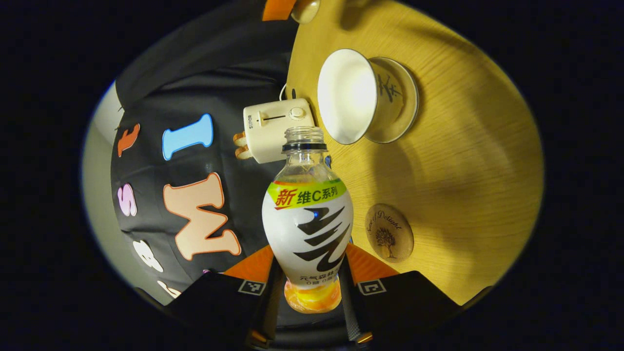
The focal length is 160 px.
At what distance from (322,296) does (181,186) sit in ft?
2.42

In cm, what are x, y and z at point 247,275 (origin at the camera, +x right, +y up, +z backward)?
(-4.2, -7.1, -7.5)

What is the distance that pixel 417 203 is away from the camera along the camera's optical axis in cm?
14.3

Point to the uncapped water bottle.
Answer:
(306, 229)

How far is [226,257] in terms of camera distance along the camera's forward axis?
527 millimetres

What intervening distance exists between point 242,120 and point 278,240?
2.263ft

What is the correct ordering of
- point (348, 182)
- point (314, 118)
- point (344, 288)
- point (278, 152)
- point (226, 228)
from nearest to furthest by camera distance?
1. point (344, 288)
2. point (348, 182)
3. point (314, 118)
4. point (278, 152)
5. point (226, 228)

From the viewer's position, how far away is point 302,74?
397 mm

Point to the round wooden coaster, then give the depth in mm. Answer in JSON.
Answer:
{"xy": [389, 233], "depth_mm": 190}

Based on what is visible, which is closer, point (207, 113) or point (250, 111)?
point (250, 111)

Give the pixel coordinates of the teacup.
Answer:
[353,95]

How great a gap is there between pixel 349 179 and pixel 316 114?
0.662 ft

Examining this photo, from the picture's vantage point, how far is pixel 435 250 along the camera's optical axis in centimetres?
11.4

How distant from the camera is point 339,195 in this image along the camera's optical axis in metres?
0.09

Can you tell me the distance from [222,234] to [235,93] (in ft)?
2.44

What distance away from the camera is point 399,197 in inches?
6.71

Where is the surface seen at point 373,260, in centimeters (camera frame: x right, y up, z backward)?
(4.4, -6.9, -9.5)

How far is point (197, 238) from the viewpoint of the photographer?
49.0 centimetres

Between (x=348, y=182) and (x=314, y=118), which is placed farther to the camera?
(x=314, y=118)

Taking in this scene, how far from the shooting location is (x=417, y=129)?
0.12 metres
